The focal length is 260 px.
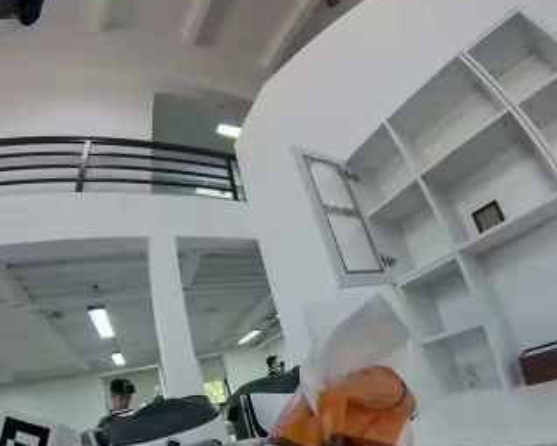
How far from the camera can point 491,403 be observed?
0.499 meters

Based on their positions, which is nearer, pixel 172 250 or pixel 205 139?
pixel 172 250

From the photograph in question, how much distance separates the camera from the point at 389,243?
108.8 cm

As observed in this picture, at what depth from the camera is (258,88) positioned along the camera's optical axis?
418.7cm

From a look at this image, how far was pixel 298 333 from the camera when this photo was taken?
74.43 inches

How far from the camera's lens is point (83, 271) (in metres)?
2.487

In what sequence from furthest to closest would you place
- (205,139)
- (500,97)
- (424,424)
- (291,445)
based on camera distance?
(205,139), (500,97), (424,424), (291,445)

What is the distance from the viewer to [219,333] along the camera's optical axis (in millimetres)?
4901

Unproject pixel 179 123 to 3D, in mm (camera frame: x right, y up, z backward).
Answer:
(-1348, 1410, -3725)

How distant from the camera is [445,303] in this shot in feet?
3.171

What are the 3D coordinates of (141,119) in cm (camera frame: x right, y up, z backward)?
(-168.9, 134.9, -327.8)

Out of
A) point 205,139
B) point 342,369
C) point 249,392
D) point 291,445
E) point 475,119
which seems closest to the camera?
point 291,445

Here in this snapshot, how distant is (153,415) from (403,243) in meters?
1.263

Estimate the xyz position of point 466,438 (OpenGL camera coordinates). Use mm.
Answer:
(435, -465, -374)

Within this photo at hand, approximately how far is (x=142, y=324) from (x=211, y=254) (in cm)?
218.2

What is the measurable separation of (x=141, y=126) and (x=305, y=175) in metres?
2.958

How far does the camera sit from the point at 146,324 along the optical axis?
12.889 ft

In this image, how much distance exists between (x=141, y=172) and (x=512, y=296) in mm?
3105

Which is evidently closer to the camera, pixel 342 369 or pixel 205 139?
pixel 342 369

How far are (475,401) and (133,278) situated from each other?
3.275 m

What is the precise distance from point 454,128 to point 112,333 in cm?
437.2

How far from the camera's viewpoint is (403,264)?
1.053 meters
